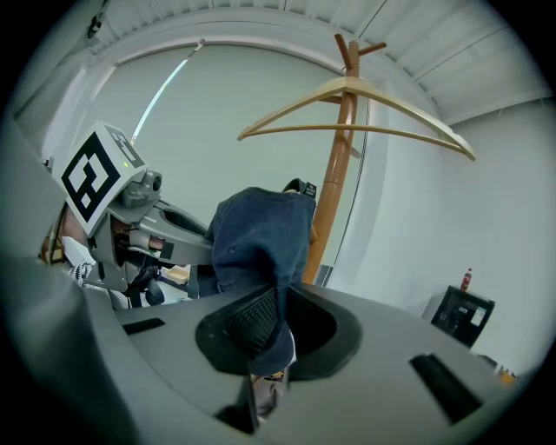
**How much distance lies between pixel (400, 242) and pixel (192, 285), point to point?
[A] 55.7 in
[B] 39.2 in
[C] 19.4 in
[D] 27.6 in**
A

**Measure pixel (365, 249) to pixel (287, 265), straight line.
[A] 8.4 in
[B] 29.9 in
[C] 19.6 in
[D] 12.9 in**
B

**Pixel (365, 249) is less than 10 in from camera, true?
[A] No
[B] Yes**
A

